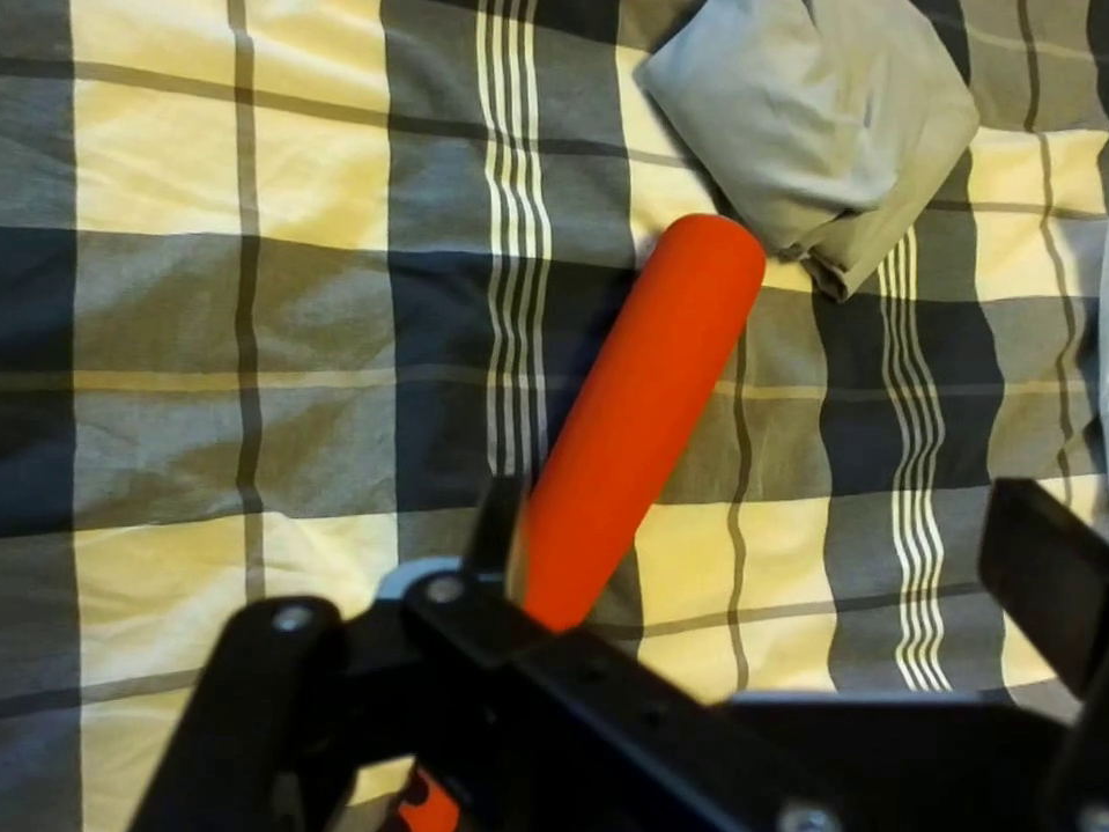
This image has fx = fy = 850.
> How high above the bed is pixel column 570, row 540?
0.040 m.
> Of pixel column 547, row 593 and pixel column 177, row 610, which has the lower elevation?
Pixel column 177, row 610.
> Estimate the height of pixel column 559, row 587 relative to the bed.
0.038 m.
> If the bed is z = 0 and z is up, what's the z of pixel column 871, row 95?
0.060 m.
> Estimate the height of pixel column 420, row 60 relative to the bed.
0.000 m.
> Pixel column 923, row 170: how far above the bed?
0.035 m.
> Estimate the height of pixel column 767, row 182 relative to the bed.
0.042 m.
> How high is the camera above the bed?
0.474 m.
